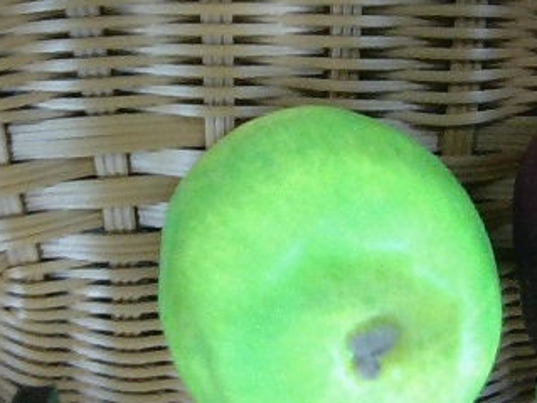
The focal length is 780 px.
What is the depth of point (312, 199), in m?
0.16
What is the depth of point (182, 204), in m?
0.18
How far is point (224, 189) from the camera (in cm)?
16.8
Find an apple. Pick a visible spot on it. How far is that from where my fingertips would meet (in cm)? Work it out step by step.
Where the fingertips would meet: pixel (293, 398), depth ≈ 16.0 cm
Apple: pixel (330, 292), depth ≈ 15.3 cm
Forward = object depth - fingertip depth = 15.3 - 16.0 = -0.7 cm
Right of the fingertips ≈ 0.7 cm
Down from the fingertips ≈ -2.3 cm
Distance = √(forward² + right² + down²) = √((-0.7)² + 0.7² + (-2.3)²) = 2.5 cm
